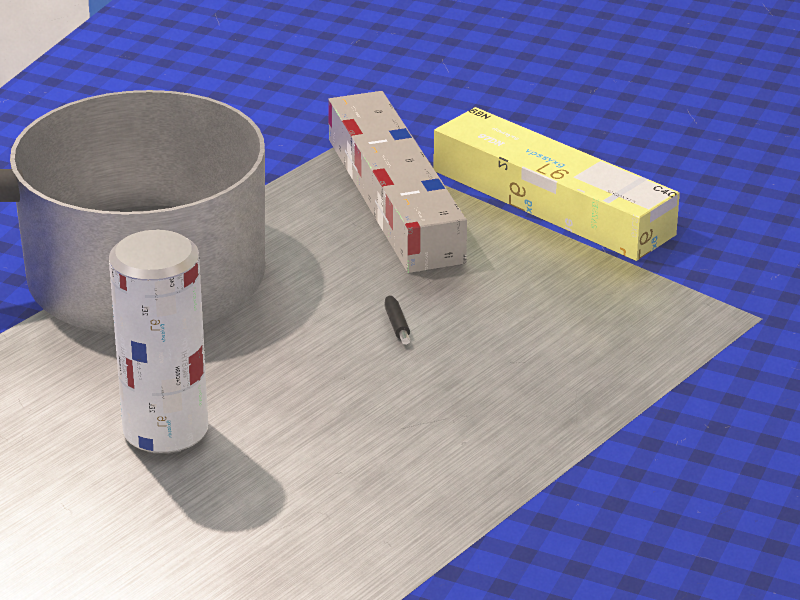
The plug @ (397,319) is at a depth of 149 centimeters.
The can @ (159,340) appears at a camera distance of 133 centimeters.
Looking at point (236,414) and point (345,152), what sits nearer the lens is point (236,414).
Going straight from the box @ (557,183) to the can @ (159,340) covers 38 centimeters.
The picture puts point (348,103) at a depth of 169 centimeters.
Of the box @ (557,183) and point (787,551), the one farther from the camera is the box @ (557,183).
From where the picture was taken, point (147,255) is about 132 centimeters away.
